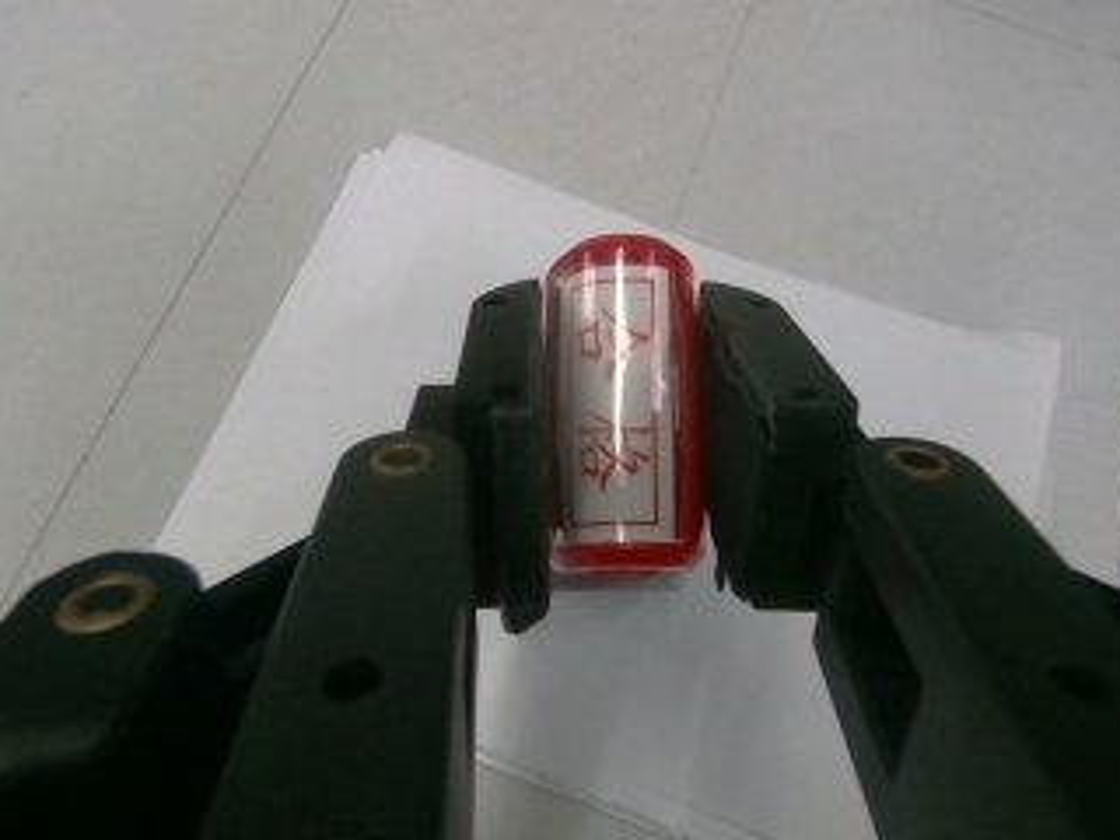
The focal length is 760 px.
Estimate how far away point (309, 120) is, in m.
0.167
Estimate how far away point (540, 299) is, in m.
0.110
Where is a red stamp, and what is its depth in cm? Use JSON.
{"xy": [624, 411], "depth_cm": 10.2}
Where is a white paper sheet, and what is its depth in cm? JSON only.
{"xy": [908, 404], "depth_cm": 15.6}
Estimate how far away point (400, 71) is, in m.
0.173
